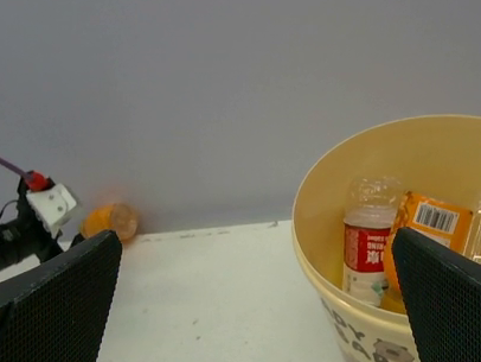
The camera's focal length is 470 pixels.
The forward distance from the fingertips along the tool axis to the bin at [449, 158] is 23.3 centimeters.
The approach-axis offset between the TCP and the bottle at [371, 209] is 18.8 centimeters.
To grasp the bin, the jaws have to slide right.
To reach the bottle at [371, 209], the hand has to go right.
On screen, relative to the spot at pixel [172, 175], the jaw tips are lower.
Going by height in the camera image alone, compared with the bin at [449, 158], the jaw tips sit lower.
